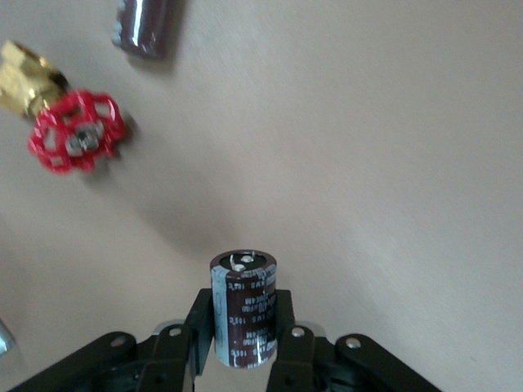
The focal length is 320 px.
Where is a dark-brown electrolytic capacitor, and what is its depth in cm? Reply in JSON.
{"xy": [243, 306], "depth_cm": 13.3}
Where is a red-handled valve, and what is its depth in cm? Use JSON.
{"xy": [78, 131], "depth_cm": 16.2}
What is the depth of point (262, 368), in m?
0.234
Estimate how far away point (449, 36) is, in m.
0.196
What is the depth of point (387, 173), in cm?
21.1
